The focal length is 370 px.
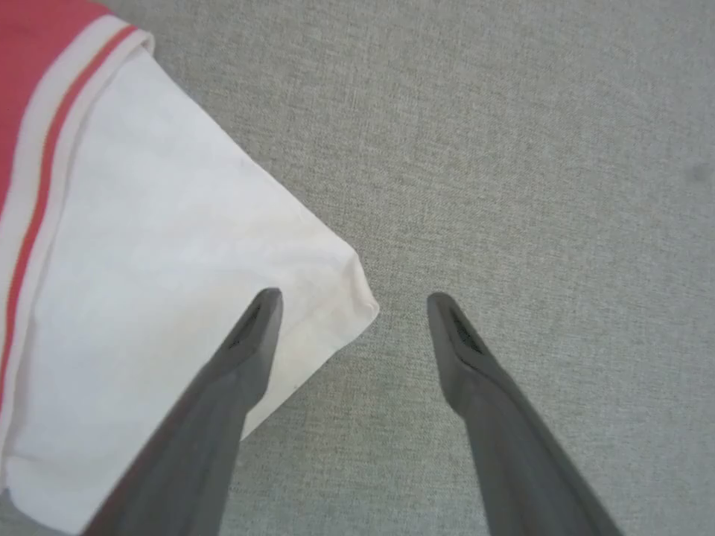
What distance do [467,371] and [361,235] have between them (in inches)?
2.78

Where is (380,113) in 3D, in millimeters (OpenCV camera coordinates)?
(9, -61, 145)

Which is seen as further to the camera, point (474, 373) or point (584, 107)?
point (584, 107)

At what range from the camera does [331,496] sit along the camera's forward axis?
5.50 inches

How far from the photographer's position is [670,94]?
0.603ft

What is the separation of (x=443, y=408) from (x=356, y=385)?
0.038 m

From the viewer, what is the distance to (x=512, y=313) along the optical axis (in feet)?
0.513

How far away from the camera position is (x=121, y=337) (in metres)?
0.121

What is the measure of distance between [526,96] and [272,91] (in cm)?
10.9

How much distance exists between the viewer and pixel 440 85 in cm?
15.2

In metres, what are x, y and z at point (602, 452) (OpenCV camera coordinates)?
(0.111, 0.084, 0.168)

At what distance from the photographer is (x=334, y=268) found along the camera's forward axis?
13.7 centimetres

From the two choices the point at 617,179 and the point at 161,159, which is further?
the point at 617,179

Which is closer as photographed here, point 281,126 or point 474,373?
point 474,373

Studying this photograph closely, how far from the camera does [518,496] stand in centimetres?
6.4

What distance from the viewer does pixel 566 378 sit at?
16.3 centimetres

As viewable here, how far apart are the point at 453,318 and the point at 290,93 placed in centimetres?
10.1

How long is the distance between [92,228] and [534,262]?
0.170 meters

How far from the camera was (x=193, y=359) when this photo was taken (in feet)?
0.415

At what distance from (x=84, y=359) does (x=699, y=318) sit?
0.881 feet

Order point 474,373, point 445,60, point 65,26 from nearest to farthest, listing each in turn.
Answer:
1. point 474,373
2. point 65,26
3. point 445,60

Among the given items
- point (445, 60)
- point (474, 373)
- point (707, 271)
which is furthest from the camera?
point (707, 271)

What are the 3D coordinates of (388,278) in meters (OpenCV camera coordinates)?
(0.012, 0.004, 0.144)
